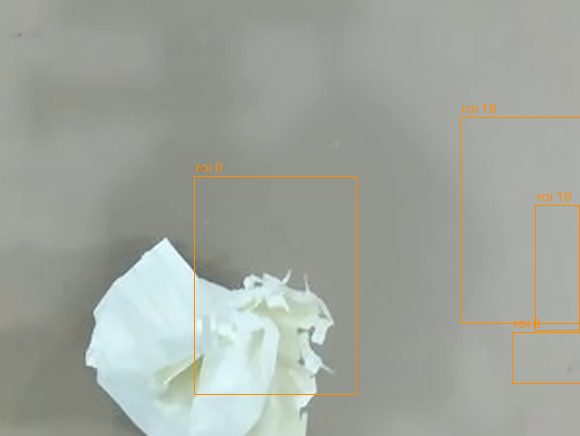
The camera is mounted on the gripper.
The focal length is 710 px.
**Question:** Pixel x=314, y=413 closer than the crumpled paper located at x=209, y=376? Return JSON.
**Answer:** {"answer": false}

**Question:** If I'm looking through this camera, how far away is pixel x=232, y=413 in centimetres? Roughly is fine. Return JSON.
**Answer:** {"answer_cm": 15}

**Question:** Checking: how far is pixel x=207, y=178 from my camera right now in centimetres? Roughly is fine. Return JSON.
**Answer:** {"answer_cm": 19}

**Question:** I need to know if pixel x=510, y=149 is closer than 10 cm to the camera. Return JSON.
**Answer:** {"answer": false}

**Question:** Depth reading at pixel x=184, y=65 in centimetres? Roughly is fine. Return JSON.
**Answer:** {"answer_cm": 18}

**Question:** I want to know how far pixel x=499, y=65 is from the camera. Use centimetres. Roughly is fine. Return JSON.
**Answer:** {"answer_cm": 20}

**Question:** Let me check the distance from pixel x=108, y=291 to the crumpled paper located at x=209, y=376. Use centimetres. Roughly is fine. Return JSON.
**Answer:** {"answer_cm": 5}

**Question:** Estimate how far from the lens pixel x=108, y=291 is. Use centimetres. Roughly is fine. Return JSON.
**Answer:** {"answer_cm": 19}

